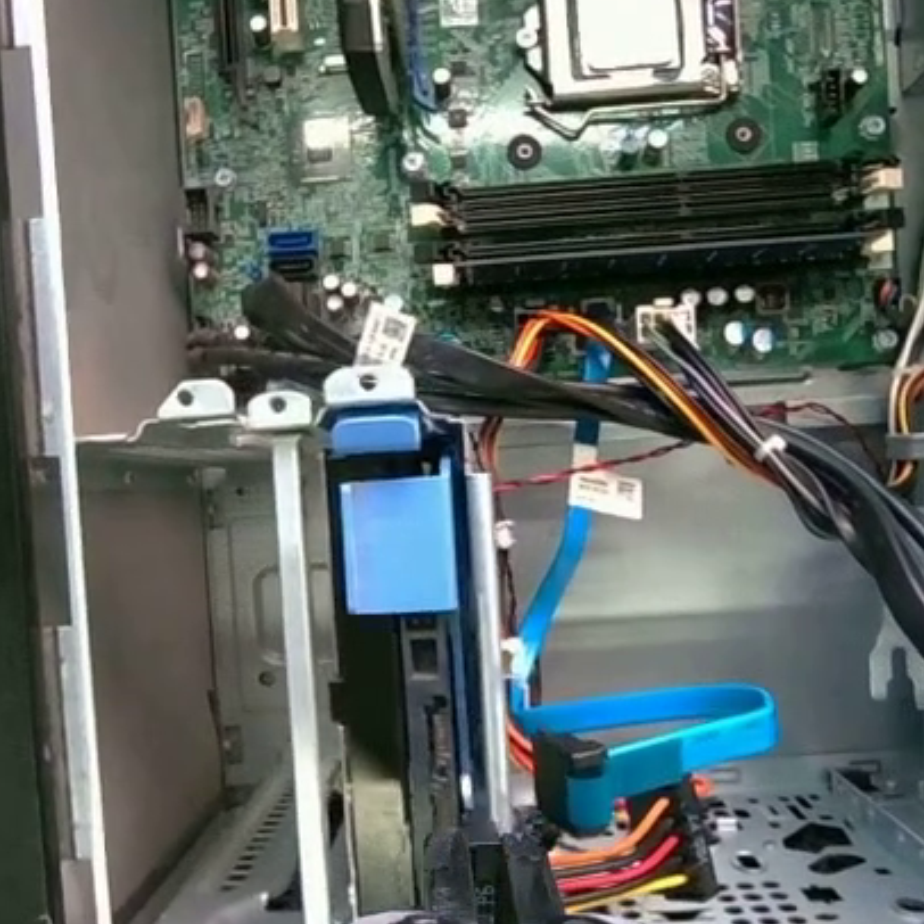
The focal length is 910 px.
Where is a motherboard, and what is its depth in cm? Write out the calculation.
Location: (485, 142)
Endpoints: (183, 165), (895, 165)
Span in the image = 895 − 183 = 712 px
Real span ≈ 24.1 cm
Depth = focal length × real span / span in the image = 910 × 24.1 / 712 = 30.8 cm
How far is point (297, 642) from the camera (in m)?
0.180
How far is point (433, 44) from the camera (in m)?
0.310
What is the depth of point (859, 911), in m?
0.231
